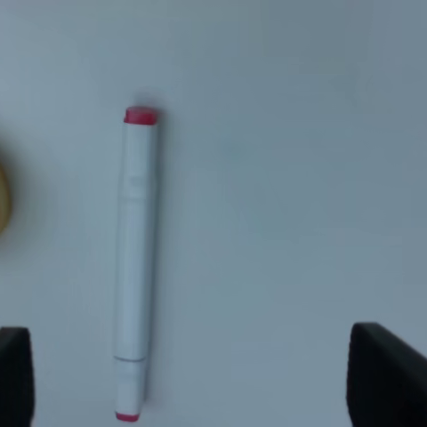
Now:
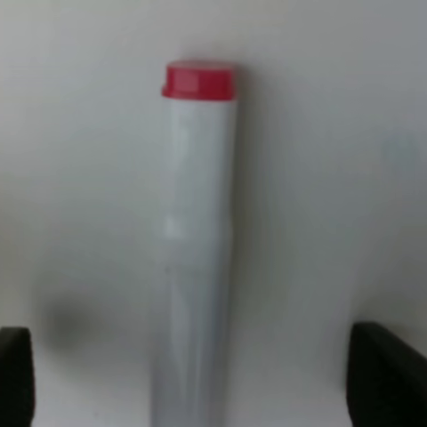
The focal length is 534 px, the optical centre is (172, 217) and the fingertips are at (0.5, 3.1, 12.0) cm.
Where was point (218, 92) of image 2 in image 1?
[147, 121]
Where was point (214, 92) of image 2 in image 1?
[146, 121]
